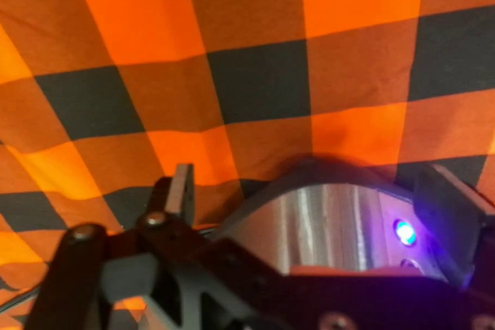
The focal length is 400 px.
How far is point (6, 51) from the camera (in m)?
0.170
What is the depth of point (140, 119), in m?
0.189
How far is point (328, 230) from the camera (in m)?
0.170
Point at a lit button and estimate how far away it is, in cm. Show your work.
Position in the image: (404, 232)
Edges: (398, 220), (413, 244)
Size in pixels = √((413 − 398)² + (244 − 220)²) = 28 px
Real size ≈ 1.1 cm
Distance = focal length × real size / size in pixels = 400 × 1.1 / 28 = 15.7 cm
